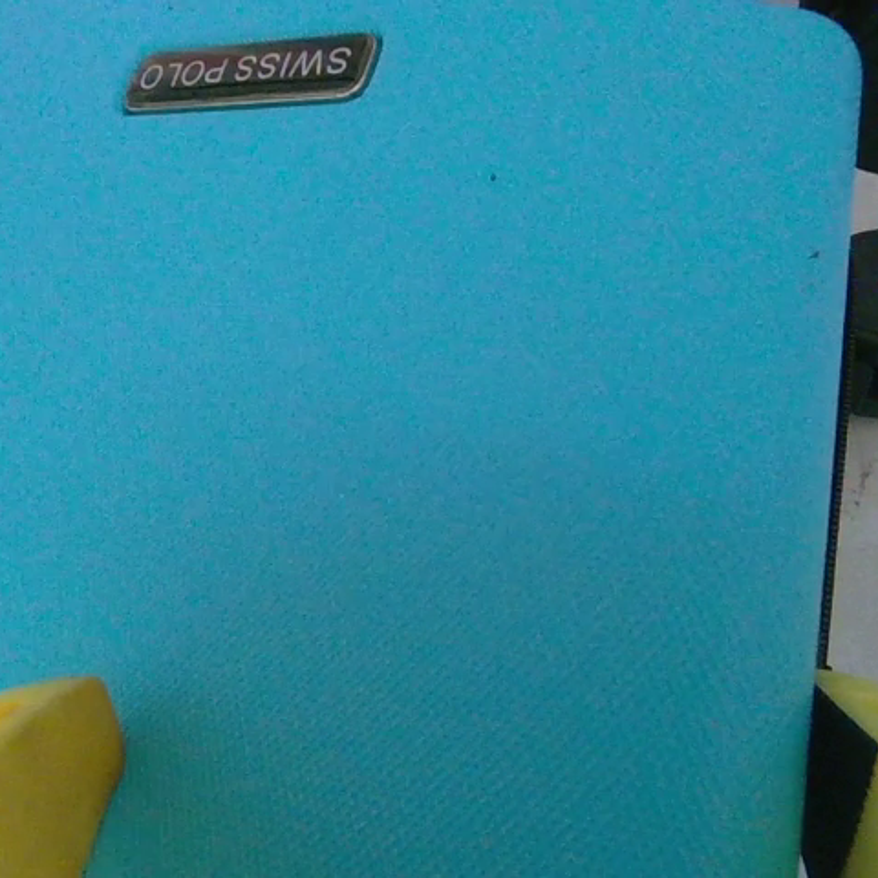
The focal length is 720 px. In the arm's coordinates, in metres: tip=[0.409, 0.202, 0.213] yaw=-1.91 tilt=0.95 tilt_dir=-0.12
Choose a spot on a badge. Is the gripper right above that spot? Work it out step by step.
Badge: pixel (253, 70)
Going straight down, the gripper lands at: (436, 712)
Error right in the image ≈ -0.024 m
Error up in the image ≈ 0.103 m
Image right, in the arm's axes = (cos(yaw), sin(yaw)) = (cos(-1.91), sin(-1.91)) = (-0.333, -0.943)
Image up, in the arm's axes = (-sin(yaw), cos(yaw)) = (0.943, -0.333)
Move = error right · image right + error up · image up = -0.024 · (-0.333, -0.943) + 0.103 · (0.943, -0.333) = (0.105, -0.012) m
New position = tip + move = (0.409, 0.202) + (0.105, -0.012) = (0.514, 0.190) m
Distance to move = √(0.105² + (-0.012)²) = 0.106 m
Lined up (within 0.02 m)? 0.106 ≥ 0.02, so no
